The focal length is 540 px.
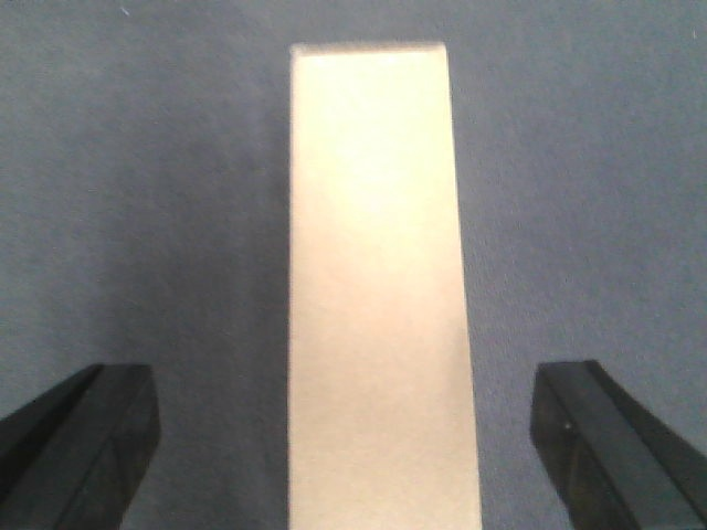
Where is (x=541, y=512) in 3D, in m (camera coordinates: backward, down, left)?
(-0.285, 0.139, -0.102)

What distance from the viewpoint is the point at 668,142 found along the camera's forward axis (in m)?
0.340

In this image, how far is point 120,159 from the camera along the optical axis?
314mm

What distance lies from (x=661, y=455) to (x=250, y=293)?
218mm

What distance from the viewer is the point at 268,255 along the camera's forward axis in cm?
30.0

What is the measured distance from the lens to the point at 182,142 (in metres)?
0.309

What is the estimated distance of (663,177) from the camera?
335mm

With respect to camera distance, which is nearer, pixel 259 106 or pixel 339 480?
pixel 339 480

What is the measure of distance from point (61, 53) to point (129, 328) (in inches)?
6.56

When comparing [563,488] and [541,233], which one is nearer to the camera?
[563,488]

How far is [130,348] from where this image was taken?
0.966 ft

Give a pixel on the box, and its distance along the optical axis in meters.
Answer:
(376, 276), 0.159 meters

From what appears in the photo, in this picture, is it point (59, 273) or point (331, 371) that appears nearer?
point (331, 371)

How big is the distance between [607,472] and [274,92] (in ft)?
0.941

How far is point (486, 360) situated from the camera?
301mm

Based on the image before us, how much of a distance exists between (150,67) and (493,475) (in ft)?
0.956

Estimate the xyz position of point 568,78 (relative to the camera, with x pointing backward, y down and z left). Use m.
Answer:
(-0.344, -0.102, -0.141)

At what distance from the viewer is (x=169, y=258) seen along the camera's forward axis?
0.969 ft
